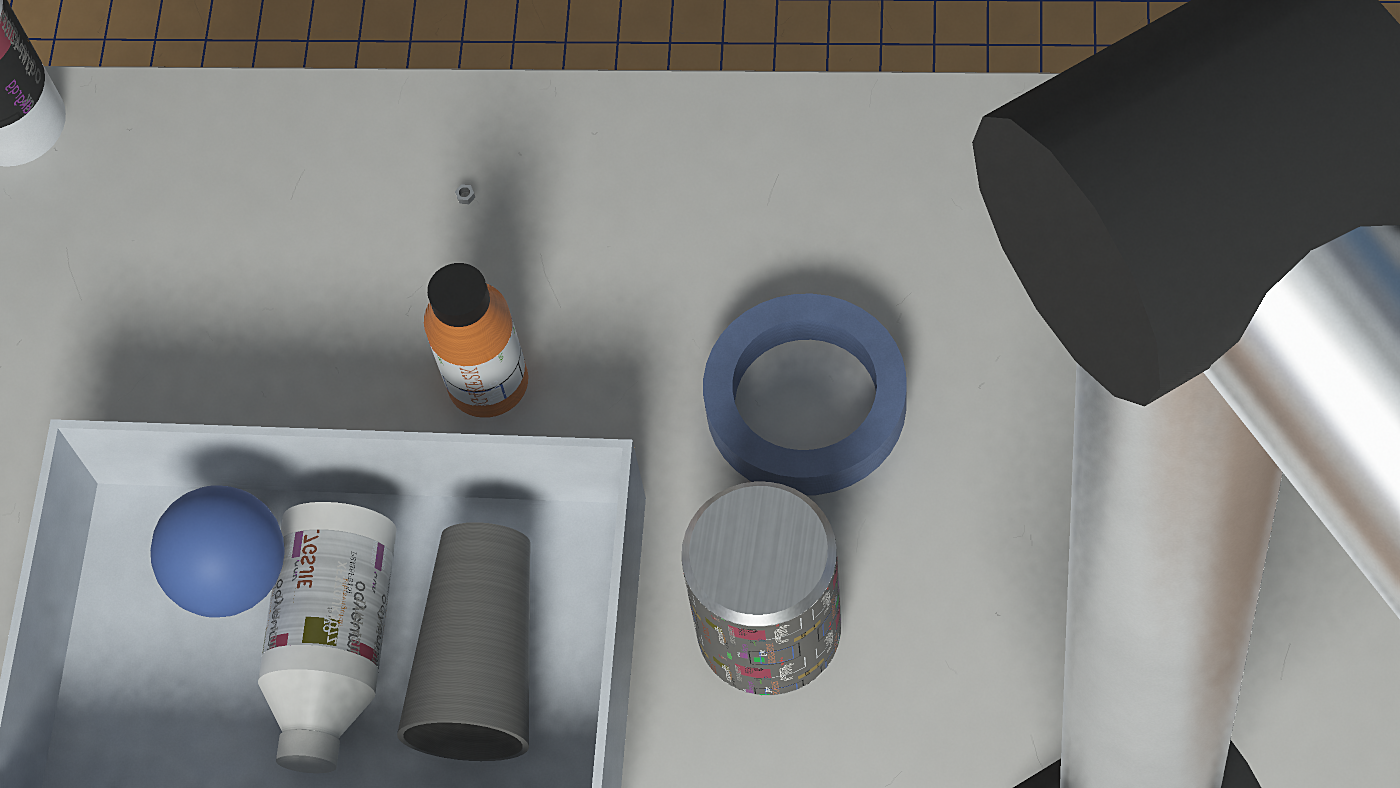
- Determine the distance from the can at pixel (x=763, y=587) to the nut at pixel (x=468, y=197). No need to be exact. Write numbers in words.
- Thirty-four centimetres.
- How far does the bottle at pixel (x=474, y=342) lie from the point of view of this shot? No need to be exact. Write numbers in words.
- One hundred thirty-one centimetres.
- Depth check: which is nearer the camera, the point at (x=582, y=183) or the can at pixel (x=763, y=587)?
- The can at pixel (x=763, y=587).
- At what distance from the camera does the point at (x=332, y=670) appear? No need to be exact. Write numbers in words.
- One hundred twenty-six centimetres.
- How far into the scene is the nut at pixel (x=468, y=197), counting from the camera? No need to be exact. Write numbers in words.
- One hundred forty-three centimetres.
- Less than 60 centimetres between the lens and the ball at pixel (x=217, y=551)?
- No.
